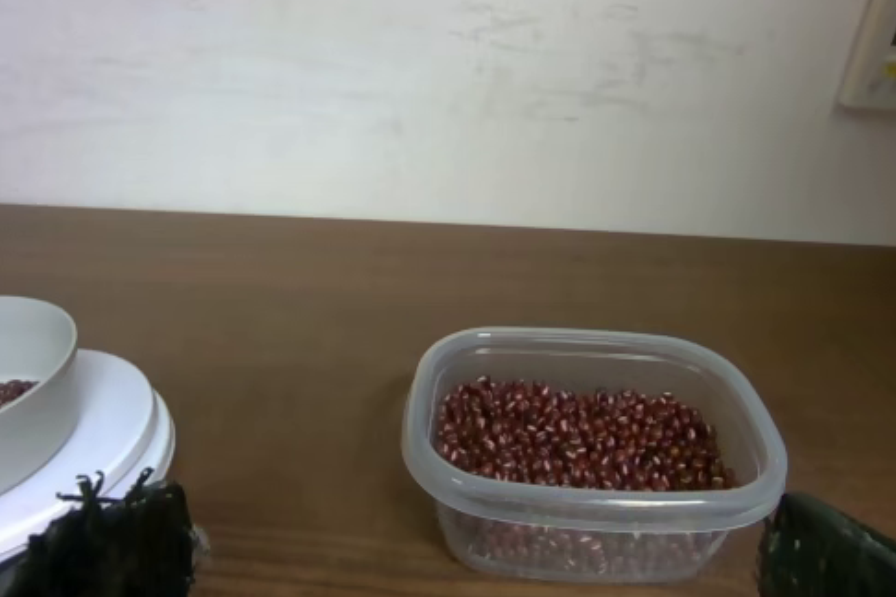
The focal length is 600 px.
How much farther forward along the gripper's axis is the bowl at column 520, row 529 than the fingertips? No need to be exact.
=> Looking down the gripper's axis, the fingertips are behind the bowl at column 520, row 529 by 11 cm.
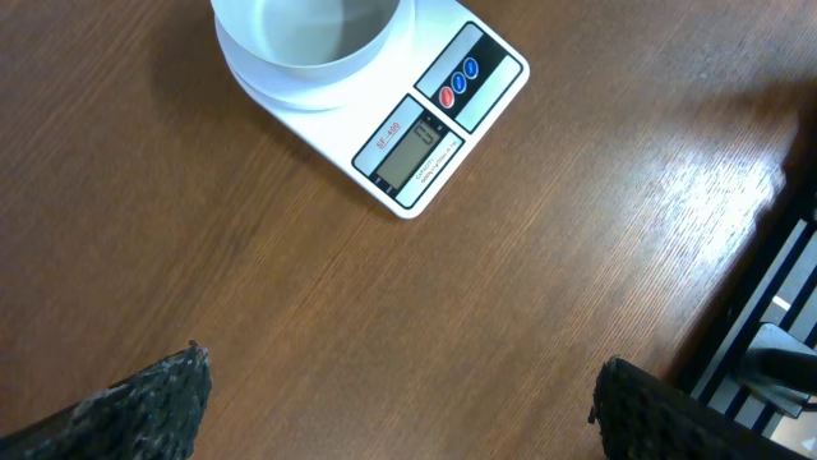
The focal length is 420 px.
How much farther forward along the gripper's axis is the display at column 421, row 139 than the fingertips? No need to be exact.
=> Looking down the gripper's axis, the fingertips are behind the display at column 421, row 139 by 23 cm.
